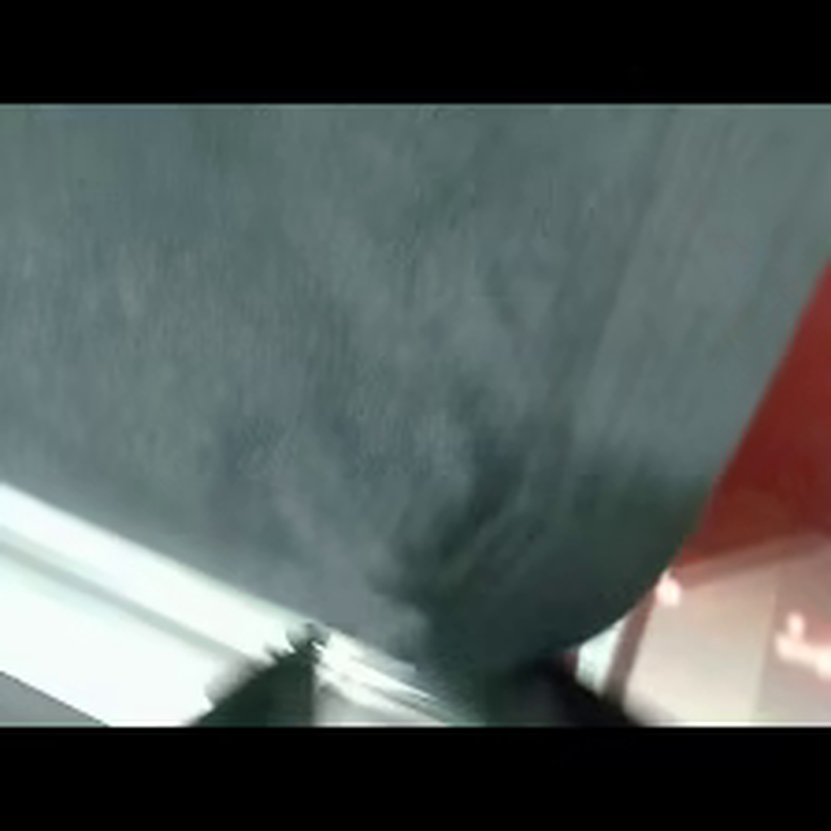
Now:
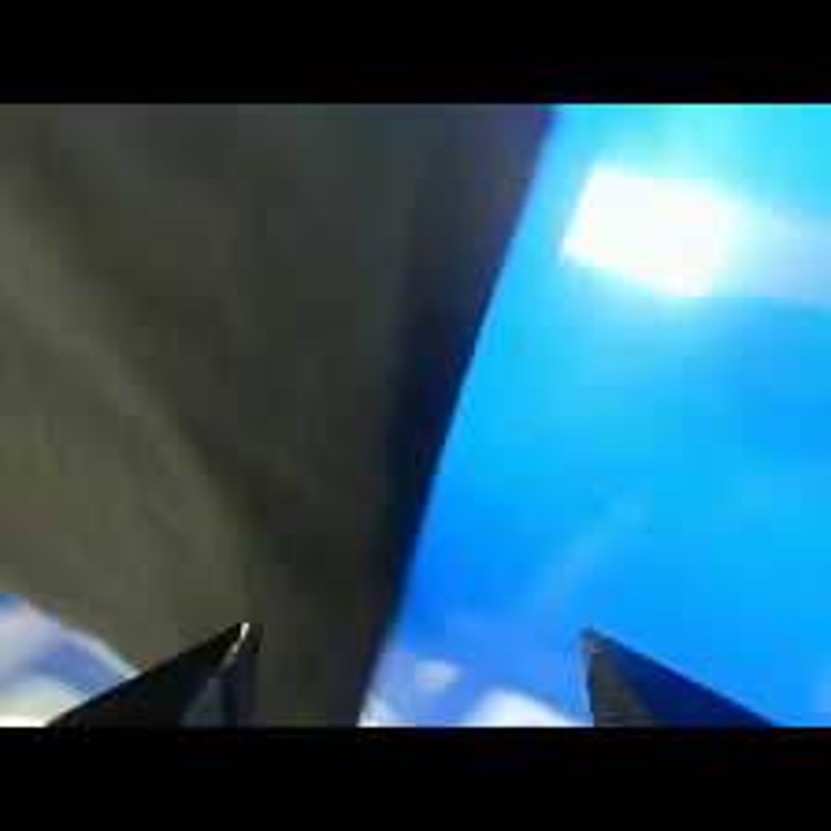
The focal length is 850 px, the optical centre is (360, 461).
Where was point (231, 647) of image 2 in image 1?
on the gripper
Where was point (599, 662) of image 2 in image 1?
on the gripper
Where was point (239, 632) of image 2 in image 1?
on the gripper
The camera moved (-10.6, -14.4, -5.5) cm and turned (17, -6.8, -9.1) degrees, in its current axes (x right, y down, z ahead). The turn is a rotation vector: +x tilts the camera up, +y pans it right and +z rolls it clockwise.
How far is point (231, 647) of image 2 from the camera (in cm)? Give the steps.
Match in image 1: it moves with the camera, so can't triangulate
Estimated depth ≈ 17.5 cm
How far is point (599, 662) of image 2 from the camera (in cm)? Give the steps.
Match in image 1: it moves with the camera, so can't triangulate
Estimated depth ≈ 17.7 cm
